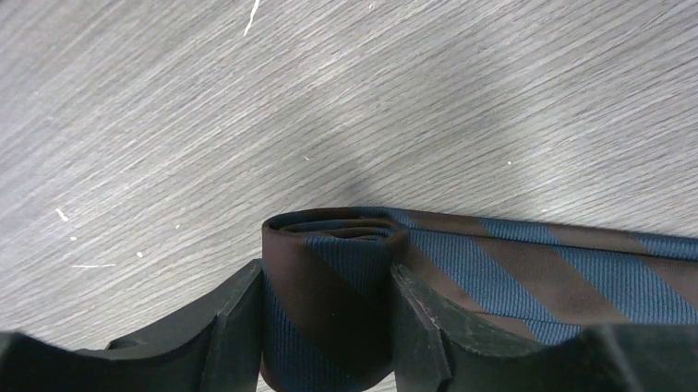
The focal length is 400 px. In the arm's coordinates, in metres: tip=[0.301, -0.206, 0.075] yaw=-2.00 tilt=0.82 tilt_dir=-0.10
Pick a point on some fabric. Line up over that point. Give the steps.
Fabric: pixel (551, 279)
Spot straight below the gripper: (323, 271)
Error right in the image ≈ 0.087 m
Error up in the image ≈ -0.010 m
Image right, in the arm's axes = (cos(yaw), sin(yaw)) = (cos(-2.00), sin(-2.00)) = (-0.416, -0.909)
Image up, in the arm's axes = (-sin(yaw), cos(yaw)) = (0.909, -0.416)
Move = error right × image right + error up × image up = 0.087 × (-0.416, -0.909) + (-0.010) × (0.909, -0.416) = (-0.045, -0.075) m
New position = tip + move = (0.301, -0.206) + (-0.045, -0.075) = (0.256, -0.281) m
Distance to move = √((-0.045)² + (-0.075)²) = 0.087 m
Lined up already (within 0.02 m)? 0.087 ≥ 0.02, so no
